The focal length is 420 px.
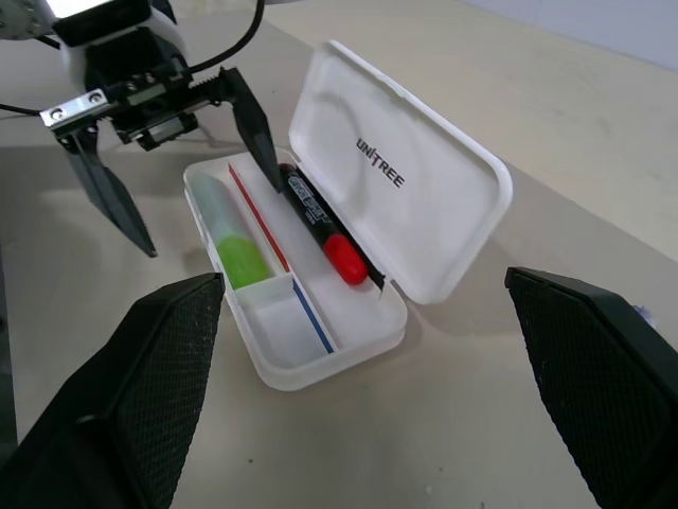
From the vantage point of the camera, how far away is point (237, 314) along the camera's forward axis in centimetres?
23.1

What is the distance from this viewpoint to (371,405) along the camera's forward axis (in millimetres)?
204

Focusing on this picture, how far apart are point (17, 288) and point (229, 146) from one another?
19.2cm

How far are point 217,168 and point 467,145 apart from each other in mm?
202

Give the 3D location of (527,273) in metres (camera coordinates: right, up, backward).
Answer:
(0.044, -0.004, -0.095)

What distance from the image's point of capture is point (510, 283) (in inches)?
4.06

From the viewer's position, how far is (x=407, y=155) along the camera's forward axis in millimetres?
230

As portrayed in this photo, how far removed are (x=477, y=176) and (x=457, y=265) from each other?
45 mm

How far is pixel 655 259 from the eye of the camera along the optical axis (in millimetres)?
284

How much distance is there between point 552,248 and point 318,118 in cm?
18.8

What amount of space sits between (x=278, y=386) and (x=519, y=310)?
5.59 inches

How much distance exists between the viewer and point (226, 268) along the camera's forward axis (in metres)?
0.249

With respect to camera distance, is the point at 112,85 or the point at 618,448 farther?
the point at 112,85

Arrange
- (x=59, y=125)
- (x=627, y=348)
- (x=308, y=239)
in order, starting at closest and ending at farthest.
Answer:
(x=627, y=348) < (x=59, y=125) < (x=308, y=239)

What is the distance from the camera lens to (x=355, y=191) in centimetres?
27.1

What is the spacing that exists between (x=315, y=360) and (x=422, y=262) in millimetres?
78

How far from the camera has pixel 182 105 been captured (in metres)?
0.239

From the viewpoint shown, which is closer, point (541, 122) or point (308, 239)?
point (308, 239)

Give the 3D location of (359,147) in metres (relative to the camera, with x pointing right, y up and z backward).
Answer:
(0.016, 0.067, -0.264)

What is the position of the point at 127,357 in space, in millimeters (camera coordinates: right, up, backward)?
(-31, -16, -62)

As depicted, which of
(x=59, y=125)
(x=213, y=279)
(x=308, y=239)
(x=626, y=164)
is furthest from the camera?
(x=626, y=164)

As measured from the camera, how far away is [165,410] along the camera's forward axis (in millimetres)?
67

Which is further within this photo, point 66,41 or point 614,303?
point 66,41
